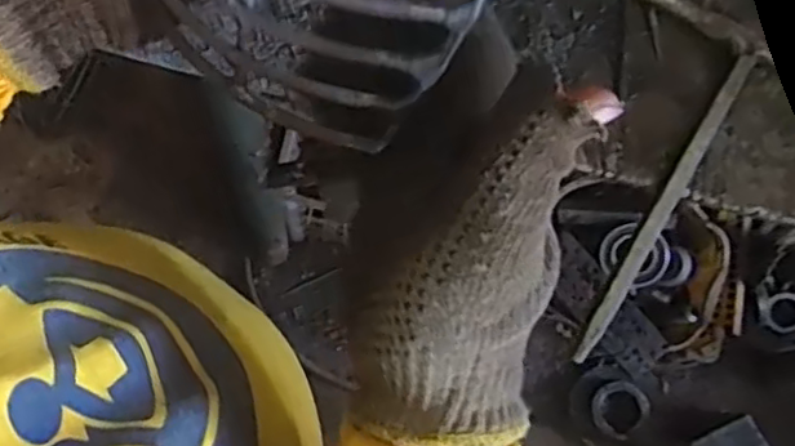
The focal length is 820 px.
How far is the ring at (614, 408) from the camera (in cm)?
122.7
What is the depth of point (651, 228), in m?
0.435
